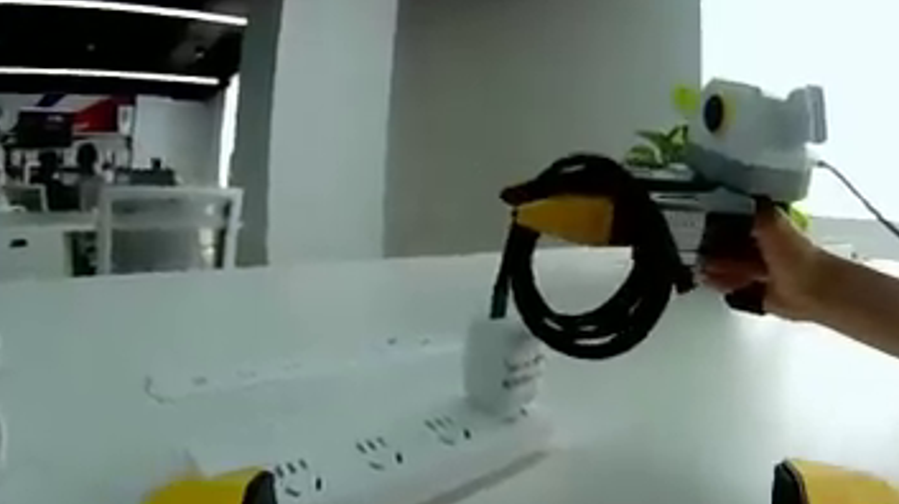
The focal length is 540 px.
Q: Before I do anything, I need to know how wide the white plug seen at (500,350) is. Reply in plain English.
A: 4.3 cm
